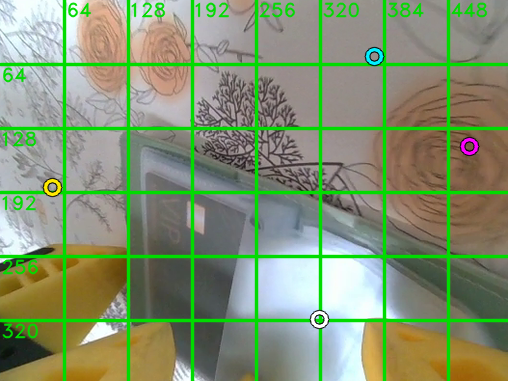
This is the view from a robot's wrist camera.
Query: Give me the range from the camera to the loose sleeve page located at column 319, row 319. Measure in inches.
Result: 4.6 inches.
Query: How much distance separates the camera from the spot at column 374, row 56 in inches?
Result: 3.7 inches.
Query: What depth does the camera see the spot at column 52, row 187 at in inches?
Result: 9.2 inches.
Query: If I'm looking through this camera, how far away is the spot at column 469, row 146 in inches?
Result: 3.3 inches.
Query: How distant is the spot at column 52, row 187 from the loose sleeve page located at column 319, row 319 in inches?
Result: 7.5 inches.
